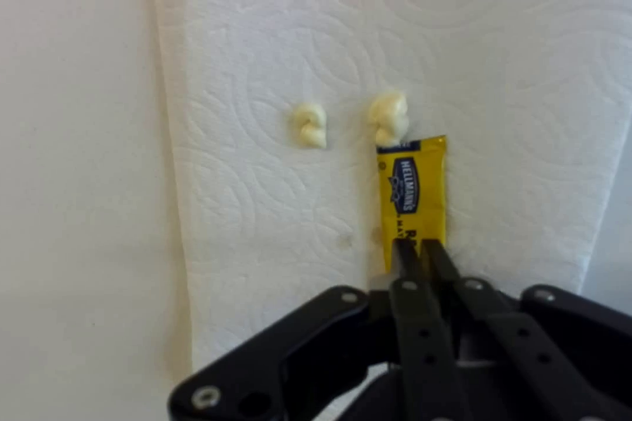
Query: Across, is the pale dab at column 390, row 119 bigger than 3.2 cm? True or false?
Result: false
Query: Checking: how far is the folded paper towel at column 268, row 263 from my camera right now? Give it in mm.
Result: 201 mm
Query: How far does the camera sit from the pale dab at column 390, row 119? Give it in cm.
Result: 17.2 cm
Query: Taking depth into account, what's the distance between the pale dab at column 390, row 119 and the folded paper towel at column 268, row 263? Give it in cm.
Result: 8.6 cm
